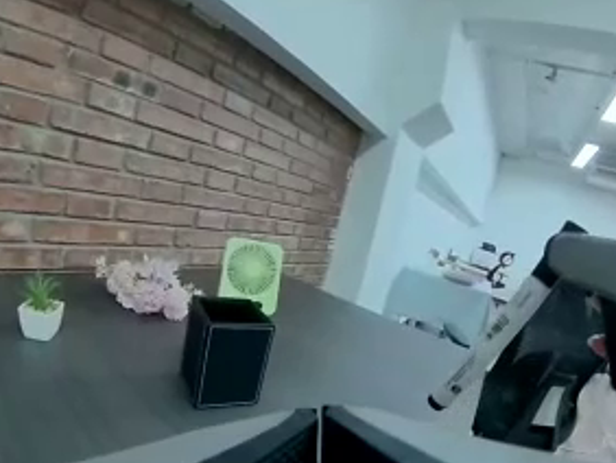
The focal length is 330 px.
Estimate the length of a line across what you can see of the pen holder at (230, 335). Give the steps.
Physical span ≈ 13.8 cm
Edge pixels: (219, 404), (234, 300)
Apparent span = √((234 − 219)² + (404 − 300)²) = 105 px
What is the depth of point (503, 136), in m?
4.784
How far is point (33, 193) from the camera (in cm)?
53.6
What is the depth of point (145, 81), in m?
0.670
